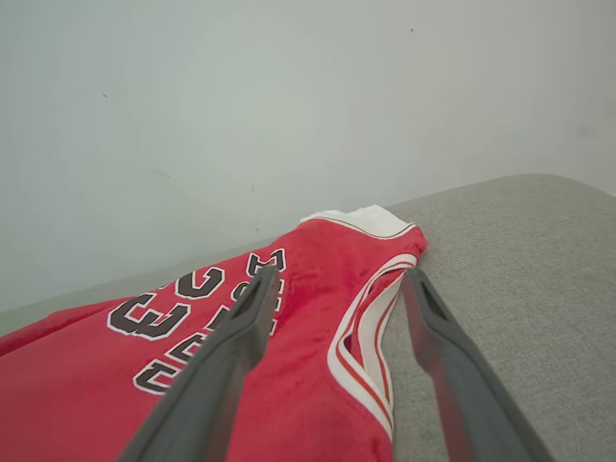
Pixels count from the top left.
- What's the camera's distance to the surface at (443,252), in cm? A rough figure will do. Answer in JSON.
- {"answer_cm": 29}
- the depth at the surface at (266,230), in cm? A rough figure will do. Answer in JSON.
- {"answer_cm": 72}
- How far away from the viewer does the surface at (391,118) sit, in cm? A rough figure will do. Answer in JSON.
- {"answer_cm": 59}
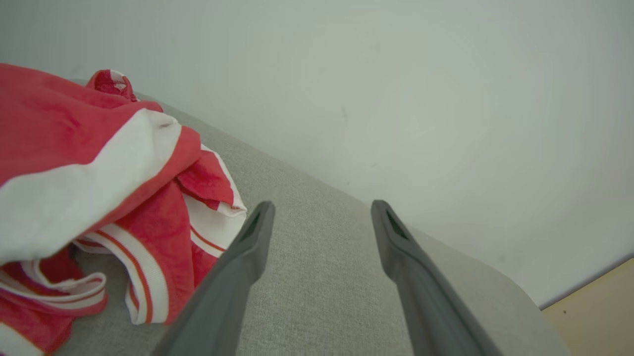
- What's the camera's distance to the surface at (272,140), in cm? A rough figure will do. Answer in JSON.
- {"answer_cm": 64}
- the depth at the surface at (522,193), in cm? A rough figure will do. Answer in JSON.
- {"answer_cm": 76}
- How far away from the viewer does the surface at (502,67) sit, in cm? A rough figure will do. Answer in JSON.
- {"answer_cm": 56}
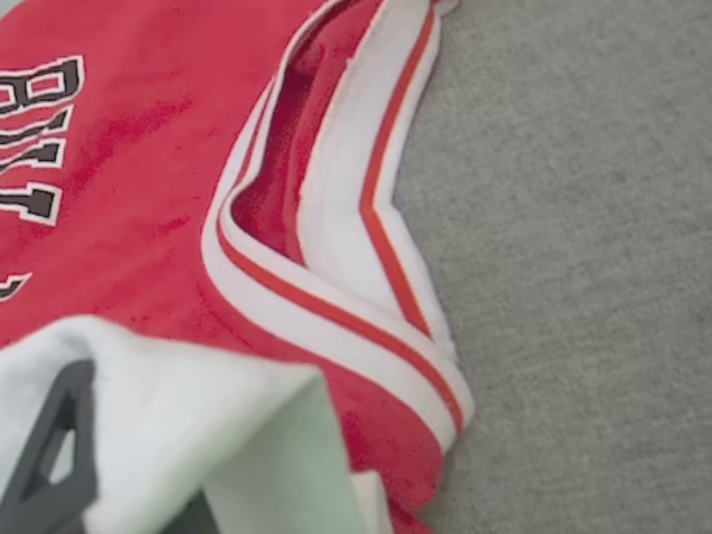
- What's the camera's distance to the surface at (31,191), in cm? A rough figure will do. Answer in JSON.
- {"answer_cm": 23}
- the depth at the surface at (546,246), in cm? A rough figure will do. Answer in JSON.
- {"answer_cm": 19}
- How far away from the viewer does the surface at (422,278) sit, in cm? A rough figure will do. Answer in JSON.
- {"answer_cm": 18}
